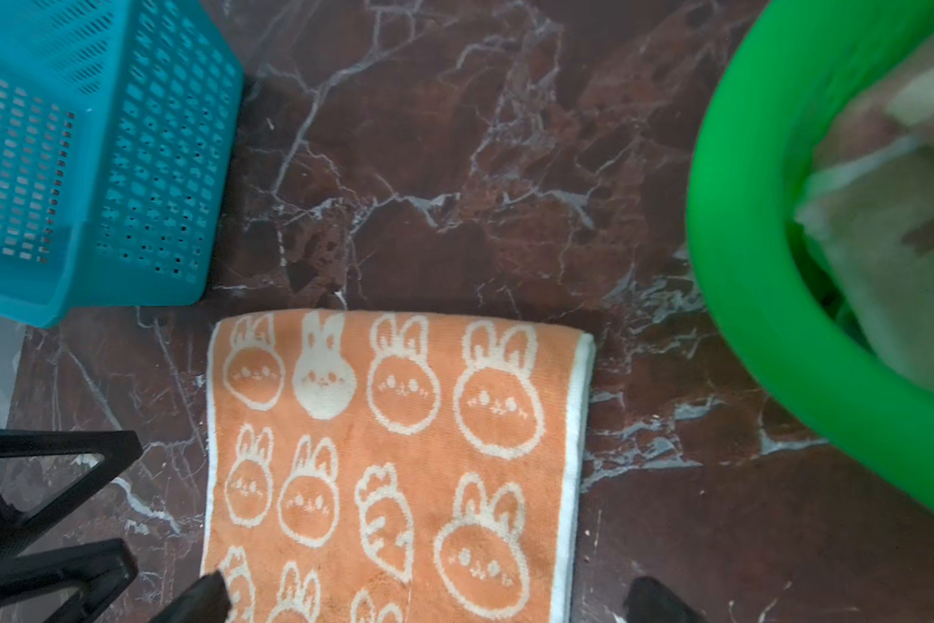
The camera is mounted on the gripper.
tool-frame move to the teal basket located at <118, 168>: 19cm left / 7cm up / 22cm forward
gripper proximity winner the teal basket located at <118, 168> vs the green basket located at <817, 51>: The green basket
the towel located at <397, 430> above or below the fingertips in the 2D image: Above
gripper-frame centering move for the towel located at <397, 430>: 1cm left / 5cm down
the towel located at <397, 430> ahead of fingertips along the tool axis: 13cm
